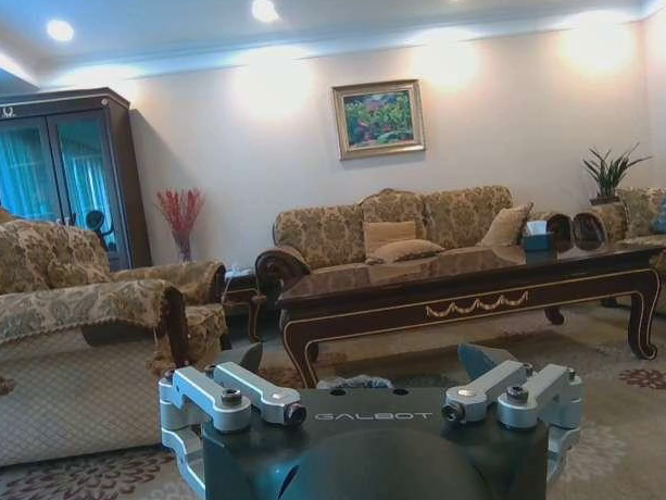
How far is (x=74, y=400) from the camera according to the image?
1.60 metres

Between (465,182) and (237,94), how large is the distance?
7.331 ft

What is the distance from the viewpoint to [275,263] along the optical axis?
301.8cm

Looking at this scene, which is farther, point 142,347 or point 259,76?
point 259,76

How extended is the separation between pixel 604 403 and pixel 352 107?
311.1 cm

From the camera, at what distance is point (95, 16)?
3212 millimetres

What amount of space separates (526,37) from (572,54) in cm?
46.7

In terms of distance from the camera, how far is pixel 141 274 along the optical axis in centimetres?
234.0

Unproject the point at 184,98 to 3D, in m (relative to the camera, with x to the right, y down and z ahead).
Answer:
(-1.331, -1.355, 3.846)

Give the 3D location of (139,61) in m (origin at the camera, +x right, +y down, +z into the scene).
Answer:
(-1.714, -1.671, 3.808)

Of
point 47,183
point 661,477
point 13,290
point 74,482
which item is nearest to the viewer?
point 661,477

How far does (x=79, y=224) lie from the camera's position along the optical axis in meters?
3.47

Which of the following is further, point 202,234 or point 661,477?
point 202,234

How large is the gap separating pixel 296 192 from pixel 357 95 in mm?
1051

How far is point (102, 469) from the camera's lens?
157.5cm

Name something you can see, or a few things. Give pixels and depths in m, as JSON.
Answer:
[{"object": "long sofa", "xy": [450, 217], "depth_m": 3.656}, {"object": "coffee table", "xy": [467, 286], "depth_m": 1.832}]

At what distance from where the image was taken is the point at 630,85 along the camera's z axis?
4024mm

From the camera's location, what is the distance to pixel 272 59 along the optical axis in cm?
387.3
